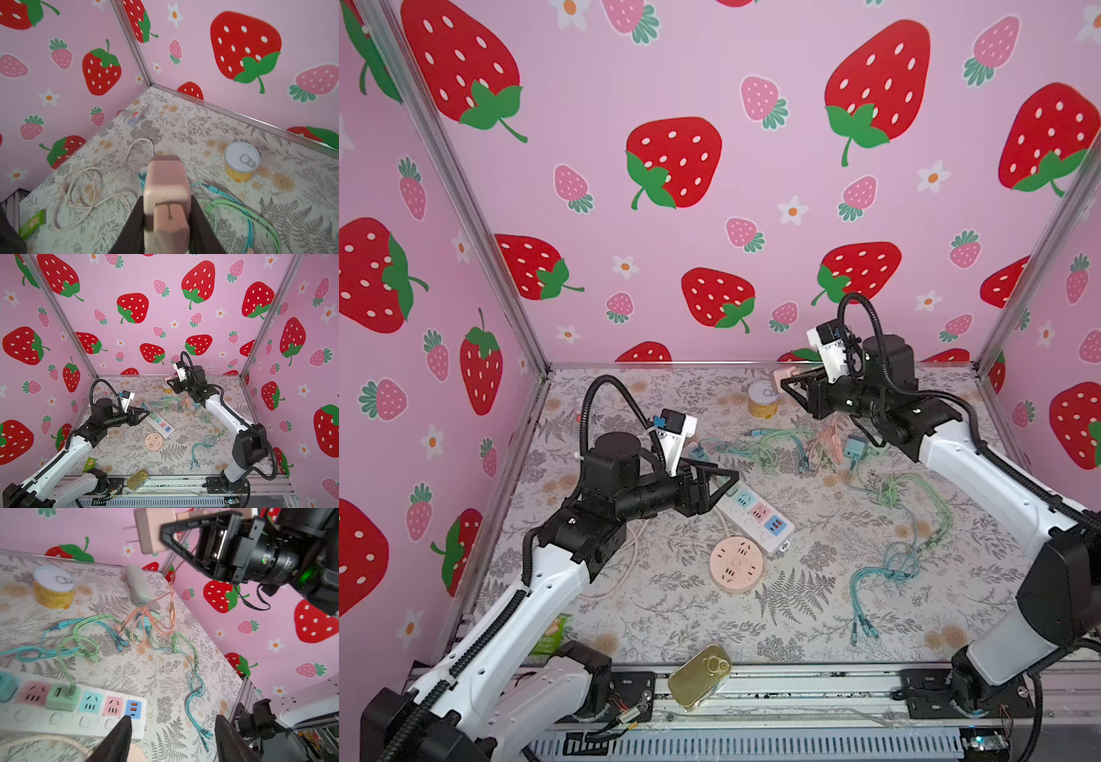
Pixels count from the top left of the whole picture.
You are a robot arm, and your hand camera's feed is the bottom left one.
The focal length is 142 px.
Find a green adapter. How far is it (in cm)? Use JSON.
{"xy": [64, 698], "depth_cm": 21.2}
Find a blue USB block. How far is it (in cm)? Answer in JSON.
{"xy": [134, 709], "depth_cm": 30.7}
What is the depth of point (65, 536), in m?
0.436
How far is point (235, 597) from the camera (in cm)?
68.7
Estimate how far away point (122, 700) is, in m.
0.303
